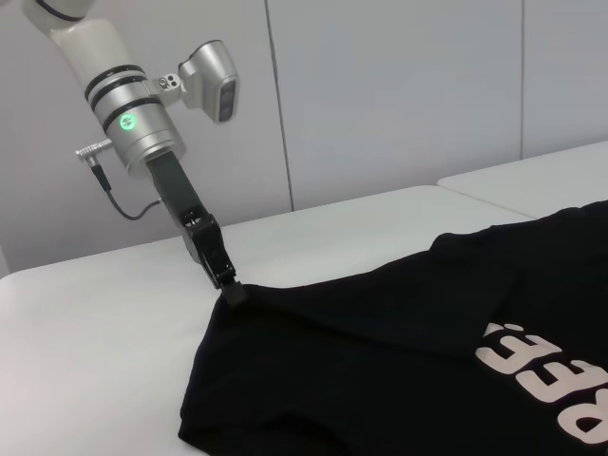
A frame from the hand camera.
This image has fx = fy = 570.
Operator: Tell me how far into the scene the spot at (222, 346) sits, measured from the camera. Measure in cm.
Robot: 46.2
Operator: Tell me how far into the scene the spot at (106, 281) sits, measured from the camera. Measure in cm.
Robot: 63.9
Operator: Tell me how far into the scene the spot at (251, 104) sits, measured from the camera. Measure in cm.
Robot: 78.7
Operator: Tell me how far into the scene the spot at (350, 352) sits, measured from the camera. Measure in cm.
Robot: 43.5
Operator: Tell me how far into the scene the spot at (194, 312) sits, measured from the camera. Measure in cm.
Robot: 54.2
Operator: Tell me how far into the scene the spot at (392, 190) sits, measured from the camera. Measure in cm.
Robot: 89.4
